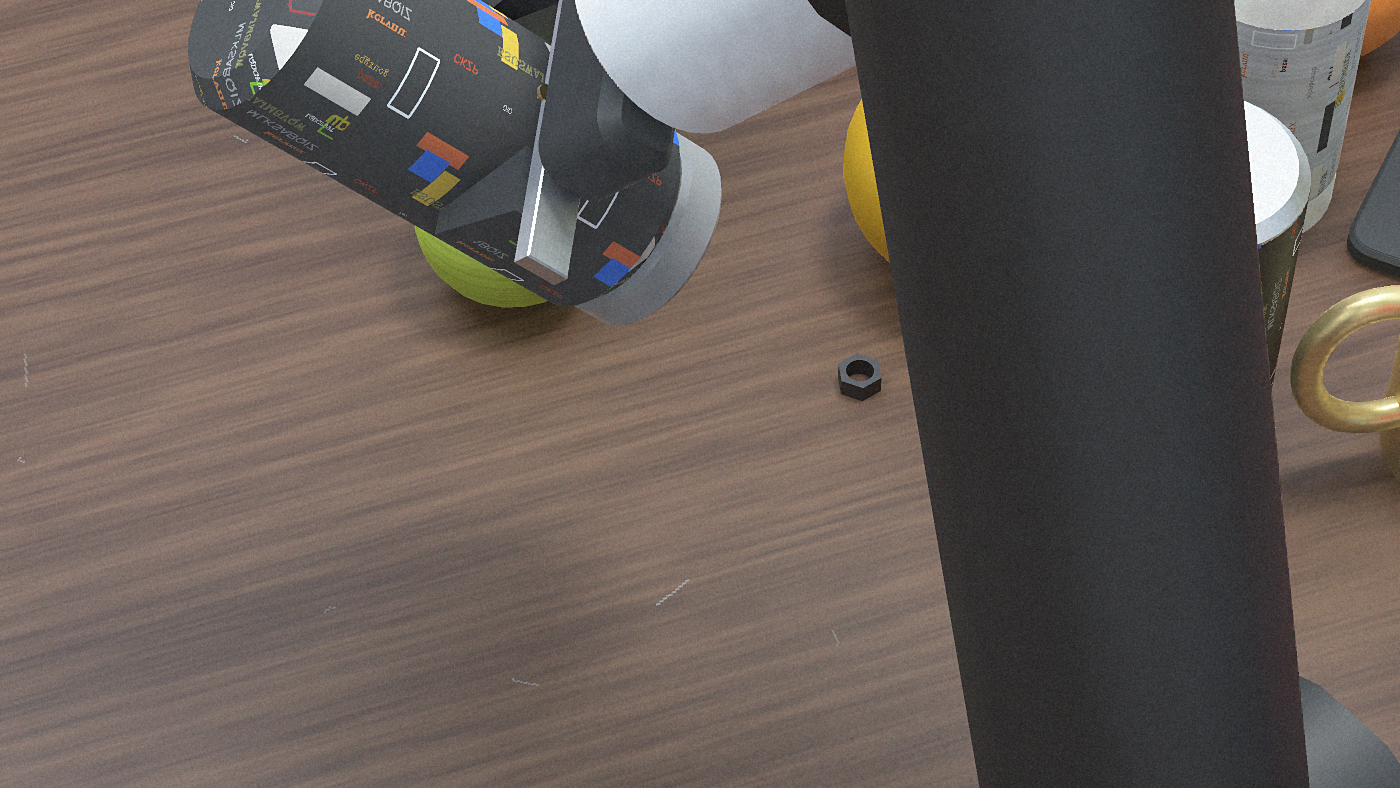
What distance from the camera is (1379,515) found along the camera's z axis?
1.12m

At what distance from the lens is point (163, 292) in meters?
1.18

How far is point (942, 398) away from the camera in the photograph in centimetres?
74.8

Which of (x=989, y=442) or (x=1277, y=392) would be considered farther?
(x=1277, y=392)

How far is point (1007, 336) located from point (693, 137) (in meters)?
0.51

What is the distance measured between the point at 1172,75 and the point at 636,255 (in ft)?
1.00

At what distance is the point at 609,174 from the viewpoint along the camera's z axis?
2.973ft

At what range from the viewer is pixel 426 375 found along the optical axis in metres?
1.16

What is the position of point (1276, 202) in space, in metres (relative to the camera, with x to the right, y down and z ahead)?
(0.166, -0.055, 1.038)

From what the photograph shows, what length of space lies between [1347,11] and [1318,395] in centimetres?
12.2

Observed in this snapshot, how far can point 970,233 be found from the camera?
71.1 cm

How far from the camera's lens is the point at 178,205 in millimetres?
1203

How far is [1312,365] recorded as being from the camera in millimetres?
1085

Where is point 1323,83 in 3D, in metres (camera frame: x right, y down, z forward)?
(0.197, -0.098, 1.141)

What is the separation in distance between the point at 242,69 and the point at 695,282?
29.0 cm

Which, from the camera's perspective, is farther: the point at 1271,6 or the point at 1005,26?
the point at 1271,6

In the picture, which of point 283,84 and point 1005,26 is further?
point 283,84
